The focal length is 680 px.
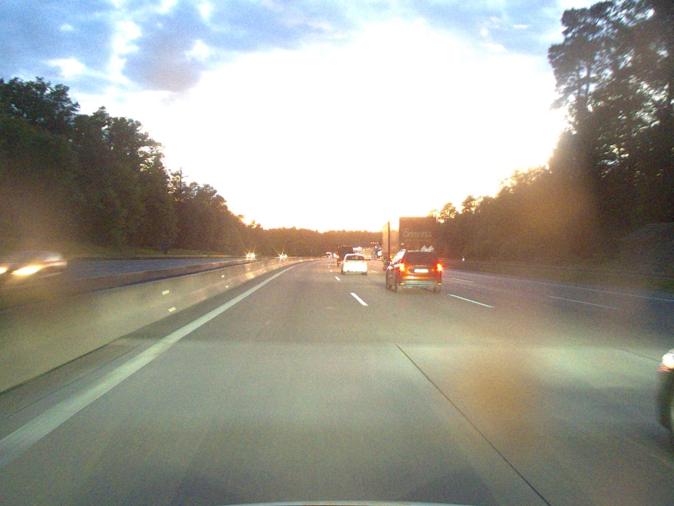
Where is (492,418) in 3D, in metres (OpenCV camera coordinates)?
(1.48, 1.50, 6.55)

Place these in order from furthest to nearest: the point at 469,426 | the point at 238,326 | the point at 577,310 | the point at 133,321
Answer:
1. the point at 577,310
2. the point at 238,326
3. the point at 133,321
4. the point at 469,426

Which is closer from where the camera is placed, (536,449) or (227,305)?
(536,449)

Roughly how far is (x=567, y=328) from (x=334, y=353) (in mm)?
6769

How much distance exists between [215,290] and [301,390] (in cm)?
1641

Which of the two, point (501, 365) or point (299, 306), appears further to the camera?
point (299, 306)

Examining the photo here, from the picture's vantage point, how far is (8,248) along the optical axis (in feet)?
239

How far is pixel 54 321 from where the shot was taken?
916cm

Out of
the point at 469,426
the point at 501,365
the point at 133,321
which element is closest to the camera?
the point at 469,426

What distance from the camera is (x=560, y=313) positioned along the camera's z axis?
1899 cm

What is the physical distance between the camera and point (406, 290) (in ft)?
81.9

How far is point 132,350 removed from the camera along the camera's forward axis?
10.6 metres

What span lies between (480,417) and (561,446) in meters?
1.02

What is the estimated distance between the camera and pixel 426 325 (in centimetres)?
1503

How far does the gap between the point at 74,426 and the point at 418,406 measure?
3349 millimetres

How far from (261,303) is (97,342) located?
10.9 m

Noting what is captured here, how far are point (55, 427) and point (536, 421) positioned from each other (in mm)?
4375

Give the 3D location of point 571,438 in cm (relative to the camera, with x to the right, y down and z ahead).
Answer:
(205, 154, 601)

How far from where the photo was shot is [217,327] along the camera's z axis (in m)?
14.1

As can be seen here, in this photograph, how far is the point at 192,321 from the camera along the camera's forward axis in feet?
49.5

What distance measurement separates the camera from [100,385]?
7.87 m

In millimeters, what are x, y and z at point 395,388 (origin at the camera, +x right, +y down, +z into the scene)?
(679, 1502, 7942)

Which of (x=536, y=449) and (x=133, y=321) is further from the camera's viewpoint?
(x=133, y=321)
